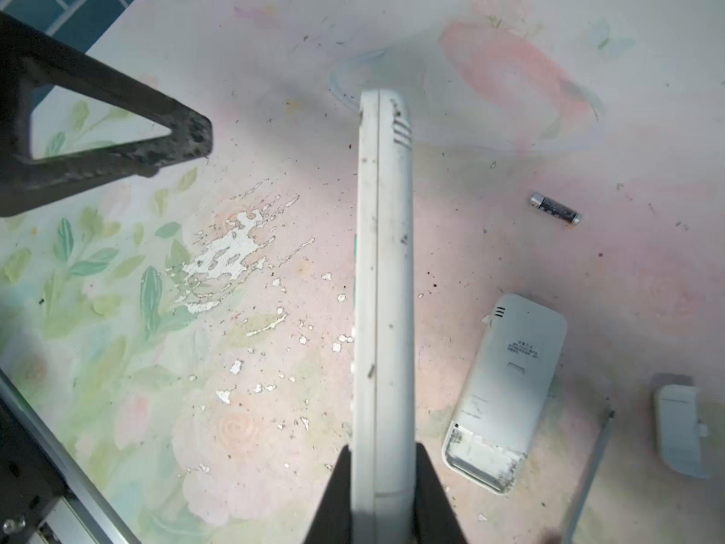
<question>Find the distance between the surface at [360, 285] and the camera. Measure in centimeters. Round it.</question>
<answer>7 cm</answer>
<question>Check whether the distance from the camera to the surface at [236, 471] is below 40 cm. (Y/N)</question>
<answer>Y</answer>
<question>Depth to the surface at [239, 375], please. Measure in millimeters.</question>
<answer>274 mm</answer>
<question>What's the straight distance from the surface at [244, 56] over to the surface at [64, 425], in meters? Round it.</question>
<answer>0.40 m</answer>
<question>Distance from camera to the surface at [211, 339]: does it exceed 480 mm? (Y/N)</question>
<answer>N</answer>
